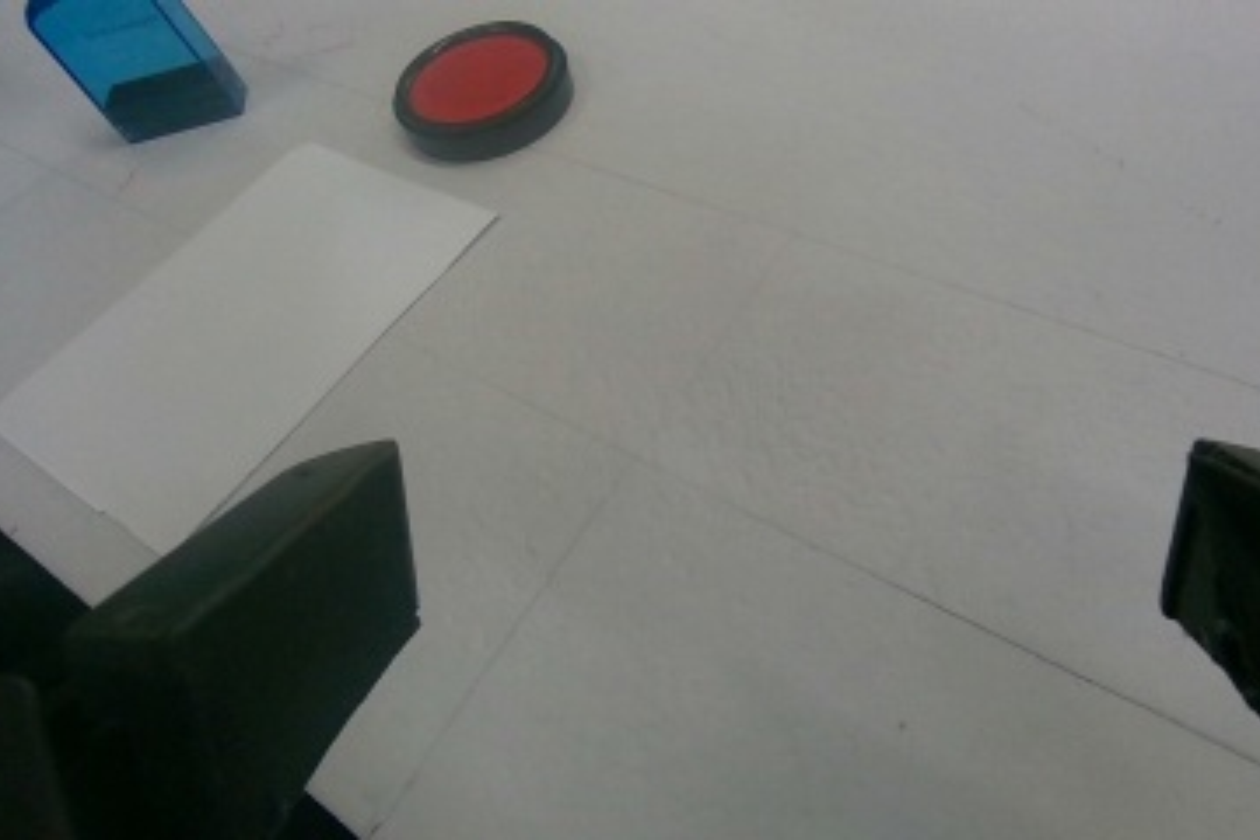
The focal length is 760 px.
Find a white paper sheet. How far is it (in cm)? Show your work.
Position in the image: (152, 411)
Edge pixels: (73, 490), (380, 173)
Apparent size = √((380 - 73)² + (490 - 173)²) = 441 px
Real size ≈ 14.5 cm
Depth = focal length × real size / apparent size = 760 × 14.5 / 441 = 25.0 cm
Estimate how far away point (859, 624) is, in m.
0.18
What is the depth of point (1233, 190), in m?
0.23
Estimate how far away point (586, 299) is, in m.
0.24
